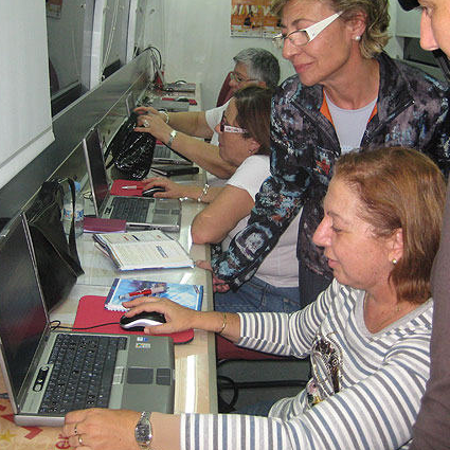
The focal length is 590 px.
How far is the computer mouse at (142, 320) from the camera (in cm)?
151.1
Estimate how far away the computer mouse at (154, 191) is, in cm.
269.6
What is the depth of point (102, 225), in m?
2.242
